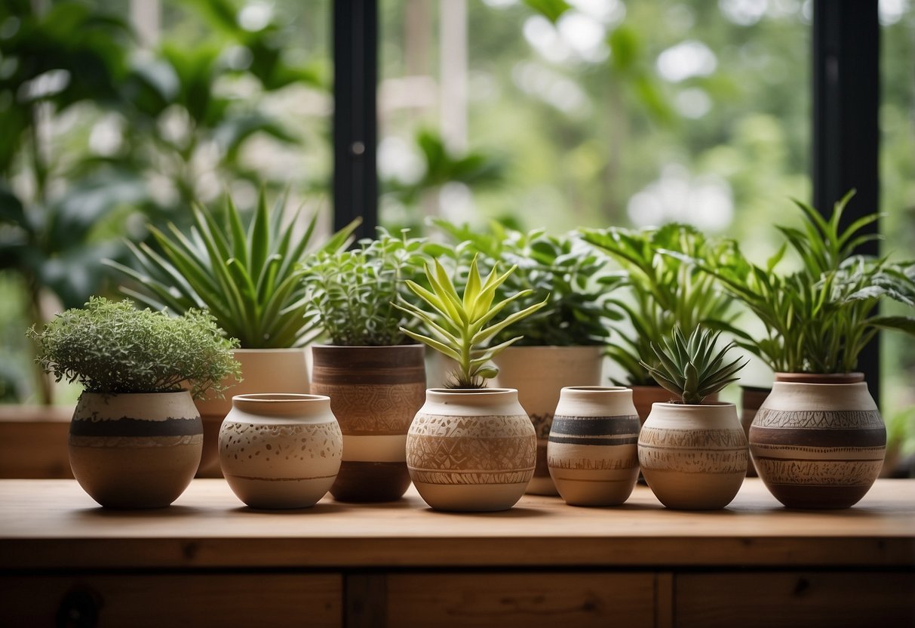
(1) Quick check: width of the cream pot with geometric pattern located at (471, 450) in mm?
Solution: ~125 mm
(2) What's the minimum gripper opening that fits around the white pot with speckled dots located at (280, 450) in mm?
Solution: ~116 mm
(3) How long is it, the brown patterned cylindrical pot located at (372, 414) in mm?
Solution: ~153 mm
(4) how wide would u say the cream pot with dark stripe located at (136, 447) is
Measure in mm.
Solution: ~125 mm
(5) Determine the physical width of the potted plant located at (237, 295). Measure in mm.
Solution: ~256 mm
